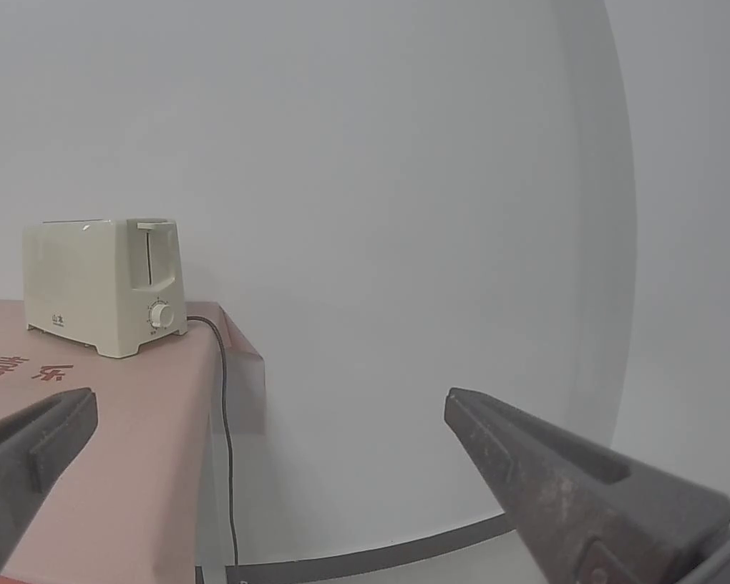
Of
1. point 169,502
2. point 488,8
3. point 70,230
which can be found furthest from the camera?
point 488,8

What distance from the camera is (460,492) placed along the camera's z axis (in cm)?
97.0

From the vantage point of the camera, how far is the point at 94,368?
335 mm

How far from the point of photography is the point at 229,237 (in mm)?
665

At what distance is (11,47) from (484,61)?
1087 millimetres

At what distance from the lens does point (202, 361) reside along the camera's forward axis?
0.399 metres

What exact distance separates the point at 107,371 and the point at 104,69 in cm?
60.3

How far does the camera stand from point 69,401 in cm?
8.2

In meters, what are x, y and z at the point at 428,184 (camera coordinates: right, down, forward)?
(0.139, -0.222, 0.778)

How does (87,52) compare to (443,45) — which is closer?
(87,52)

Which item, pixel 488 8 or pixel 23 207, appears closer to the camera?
pixel 23 207

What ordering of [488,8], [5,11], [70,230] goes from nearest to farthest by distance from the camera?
[70,230] → [5,11] → [488,8]

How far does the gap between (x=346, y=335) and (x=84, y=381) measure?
532 mm

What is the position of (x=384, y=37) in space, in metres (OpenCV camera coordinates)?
(0.067, -0.534, 0.690)

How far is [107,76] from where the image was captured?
20.64 inches

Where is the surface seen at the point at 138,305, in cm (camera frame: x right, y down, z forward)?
(-25.8, 2.4, 38.2)

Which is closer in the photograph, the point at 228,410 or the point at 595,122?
the point at 228,410

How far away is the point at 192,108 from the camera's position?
1.947 ft

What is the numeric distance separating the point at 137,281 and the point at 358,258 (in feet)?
1.498

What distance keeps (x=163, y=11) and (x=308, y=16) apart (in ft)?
1.005

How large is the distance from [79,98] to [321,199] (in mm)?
537

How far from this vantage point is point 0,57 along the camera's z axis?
42.8 cm

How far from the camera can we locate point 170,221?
1.384ft
